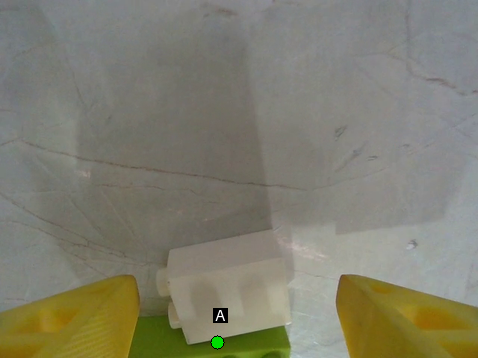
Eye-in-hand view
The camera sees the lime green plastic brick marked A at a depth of 105 millimeters.
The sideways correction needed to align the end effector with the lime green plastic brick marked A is 7 millimeters to the left.
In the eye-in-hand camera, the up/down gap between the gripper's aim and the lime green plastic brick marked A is 26 millimeters down.
